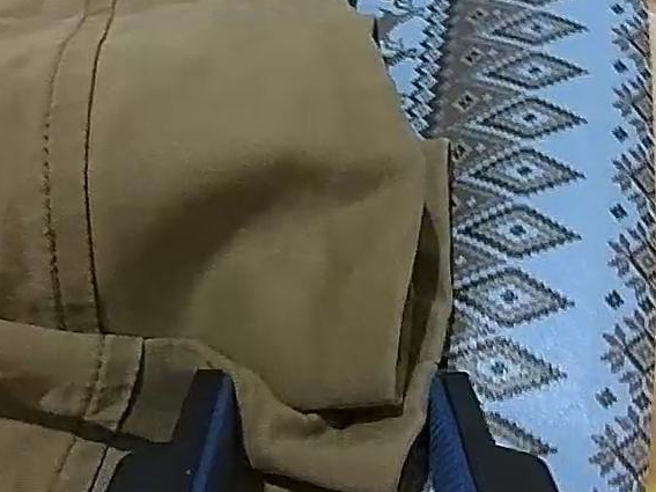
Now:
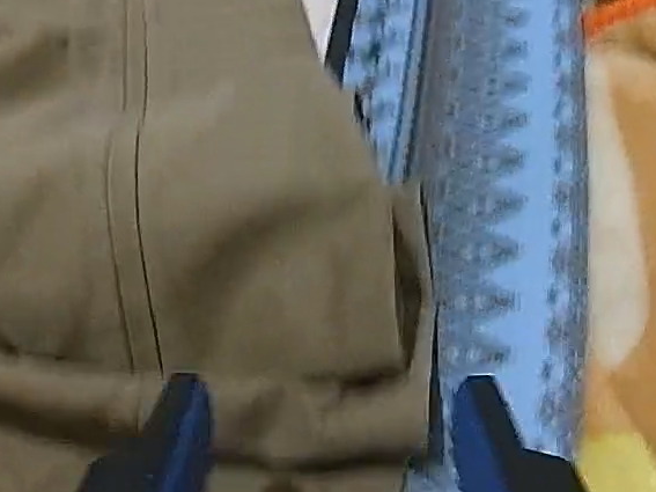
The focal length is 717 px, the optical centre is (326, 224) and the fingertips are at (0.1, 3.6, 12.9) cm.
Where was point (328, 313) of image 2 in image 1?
[332, 290]
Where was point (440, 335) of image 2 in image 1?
[459, 335]
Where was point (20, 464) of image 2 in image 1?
out of view
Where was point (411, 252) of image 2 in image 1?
[432, 220]
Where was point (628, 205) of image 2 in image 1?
out of view
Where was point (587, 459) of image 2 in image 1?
out of view
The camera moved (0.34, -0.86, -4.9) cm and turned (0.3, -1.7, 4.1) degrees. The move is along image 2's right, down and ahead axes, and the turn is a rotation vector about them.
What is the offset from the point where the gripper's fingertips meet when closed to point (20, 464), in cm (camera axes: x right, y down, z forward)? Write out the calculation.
Same point in image 1: out of view, so can't triangulate
Depth by eye ≈ 15.5 cm
Right of the camera ≈ -7.4 cm
Down from the camera ≈ 5.8 cm
Offset = (right, down, depth) − fingertips = (-7.4, 5.8, 15.5) − (0.1, 3.6, 12.9) = (-7.5, 2.2, 2.6) cm
If I closed now, would that point be between the fingertips? no
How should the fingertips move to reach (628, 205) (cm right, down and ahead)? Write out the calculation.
Same point in image 1: out of view, so can't triangulate
Depth by eye ≈ 19.5 cm
Right of the camera ≈ 8.8 cm
Down from the camera ≈ -0.5 cm
Offset = (right, down, depth) − fingertips = (8.8, -0.5, 19.5) − (0.1, 3.6, 12.9) = (8.7, -4.1, 6.6) cm
If I closed now, would that point be between the fingertips? no
